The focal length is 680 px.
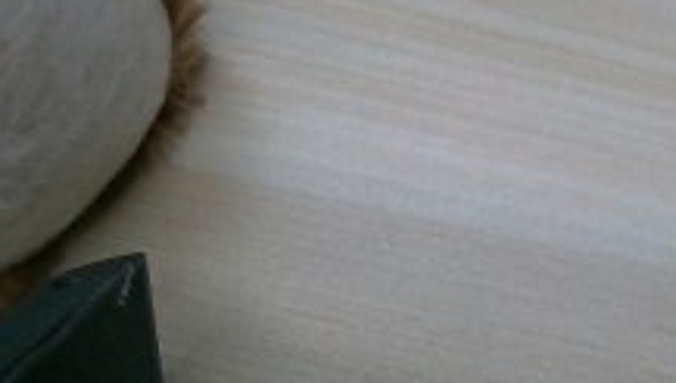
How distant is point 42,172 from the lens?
9.1 cm

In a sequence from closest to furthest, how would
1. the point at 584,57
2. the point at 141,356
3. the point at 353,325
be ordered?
the point at 141,356
the point at 353,325
the point at 584,57

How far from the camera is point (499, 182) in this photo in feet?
0.363

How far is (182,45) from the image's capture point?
118 millimetres

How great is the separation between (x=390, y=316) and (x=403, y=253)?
0.035 ft

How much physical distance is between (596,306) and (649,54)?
5.2 centimetres

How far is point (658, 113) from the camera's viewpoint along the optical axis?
0.373 ft

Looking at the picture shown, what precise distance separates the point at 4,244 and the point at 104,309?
0.028m

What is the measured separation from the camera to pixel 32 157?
8.9cm

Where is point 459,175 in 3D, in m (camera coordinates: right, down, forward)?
(0.021, -0.003, 0.112)

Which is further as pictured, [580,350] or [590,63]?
[590,63]

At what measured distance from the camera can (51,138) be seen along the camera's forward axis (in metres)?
0.090

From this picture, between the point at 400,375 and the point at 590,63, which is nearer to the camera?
the point at 400,375

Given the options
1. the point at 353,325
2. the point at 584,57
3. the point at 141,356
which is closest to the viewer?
the point at 141,356

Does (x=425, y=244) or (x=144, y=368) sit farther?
(x=425, y=244)

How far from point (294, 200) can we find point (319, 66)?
0.028 meters

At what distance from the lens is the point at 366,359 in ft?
0.323

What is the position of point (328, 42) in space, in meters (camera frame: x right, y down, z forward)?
(-0.001, -0.028, 0.130)

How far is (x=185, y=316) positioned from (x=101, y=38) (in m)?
0.041

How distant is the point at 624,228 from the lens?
104 millimetres

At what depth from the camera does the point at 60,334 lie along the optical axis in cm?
6.8

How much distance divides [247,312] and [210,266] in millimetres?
10

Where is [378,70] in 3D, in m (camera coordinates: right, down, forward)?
(0.008, -0.022, 0.126)
